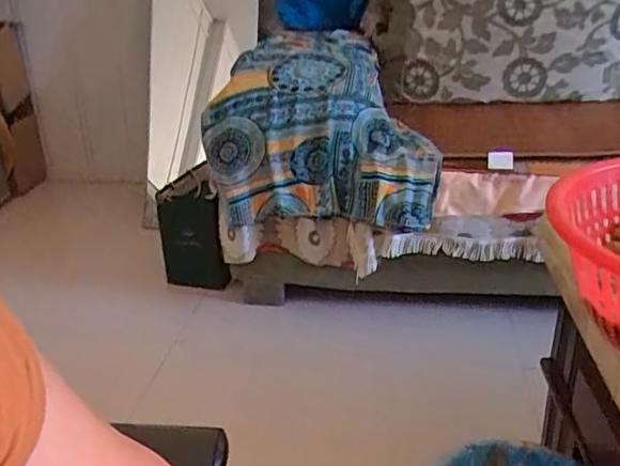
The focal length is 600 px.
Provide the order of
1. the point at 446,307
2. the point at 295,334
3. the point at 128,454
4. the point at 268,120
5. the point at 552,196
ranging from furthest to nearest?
the point at 295,334 → the point at 446,307 → the point at 268,120 → the point at 552,196 → the point at 128,454

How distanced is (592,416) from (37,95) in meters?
2.00

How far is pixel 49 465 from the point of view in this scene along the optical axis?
10.00 inches

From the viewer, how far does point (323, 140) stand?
4.017 feet

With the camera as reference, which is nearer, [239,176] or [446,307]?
[239,176]

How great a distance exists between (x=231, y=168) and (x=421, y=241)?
1.456ft

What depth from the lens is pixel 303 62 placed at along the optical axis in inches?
50.29

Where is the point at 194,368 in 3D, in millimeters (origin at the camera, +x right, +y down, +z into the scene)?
(-356, 415, 1837)

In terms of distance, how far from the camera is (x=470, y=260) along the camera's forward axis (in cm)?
133.4

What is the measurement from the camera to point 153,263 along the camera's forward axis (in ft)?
6.42

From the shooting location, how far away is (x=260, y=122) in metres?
1.25

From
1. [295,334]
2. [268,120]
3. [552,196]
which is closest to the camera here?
[552,196]

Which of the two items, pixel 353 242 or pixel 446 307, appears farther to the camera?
pixel 446 307

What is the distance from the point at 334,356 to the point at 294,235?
1.433ft

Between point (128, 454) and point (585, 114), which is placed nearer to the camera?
point (128, 454)

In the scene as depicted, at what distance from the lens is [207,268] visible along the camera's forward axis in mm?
1543

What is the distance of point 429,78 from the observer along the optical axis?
1.50 m

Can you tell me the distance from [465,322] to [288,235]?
1.639 feet

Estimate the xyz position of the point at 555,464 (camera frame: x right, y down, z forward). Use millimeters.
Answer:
(304, 287, 742)

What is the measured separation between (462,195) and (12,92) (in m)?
1.52

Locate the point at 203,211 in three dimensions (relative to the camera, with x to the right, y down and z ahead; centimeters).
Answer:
(-26.6, -5.5, 149.9)

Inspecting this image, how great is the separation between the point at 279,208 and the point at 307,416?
2.279 ft

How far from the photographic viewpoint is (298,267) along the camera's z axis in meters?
1.42
